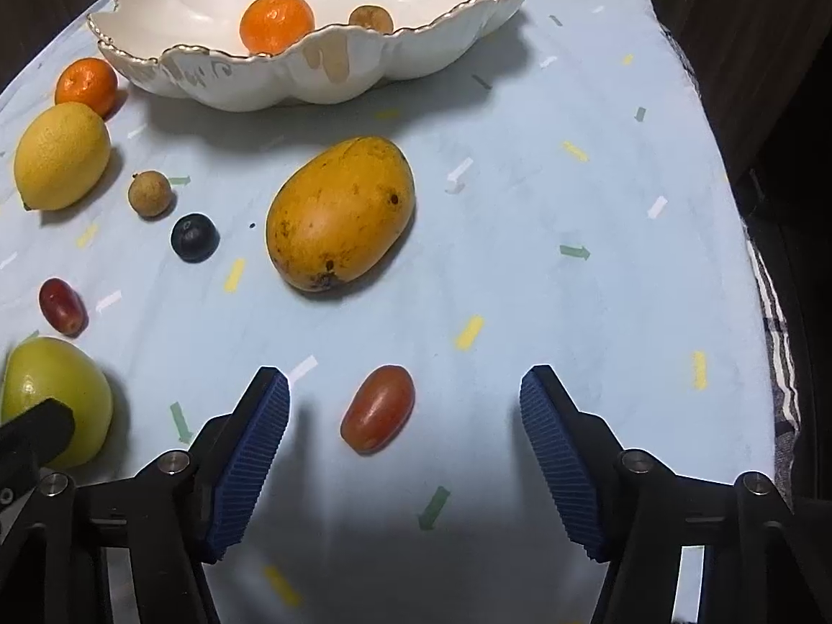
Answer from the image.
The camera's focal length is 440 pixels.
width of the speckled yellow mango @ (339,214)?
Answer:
1.8 inches.
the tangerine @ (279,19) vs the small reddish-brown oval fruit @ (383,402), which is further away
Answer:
The tangerine.
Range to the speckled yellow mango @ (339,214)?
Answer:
5.9 inches.
